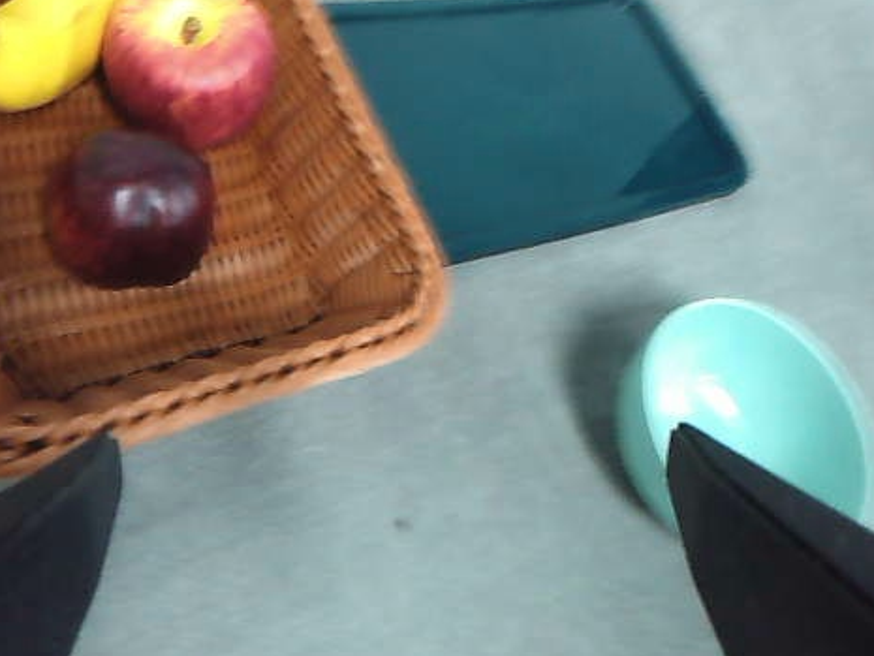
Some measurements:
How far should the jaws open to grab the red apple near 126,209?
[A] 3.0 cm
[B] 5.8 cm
[B] 5.8 cm
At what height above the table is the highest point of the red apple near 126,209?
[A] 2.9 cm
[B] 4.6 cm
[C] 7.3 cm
[C] 7.3 cm
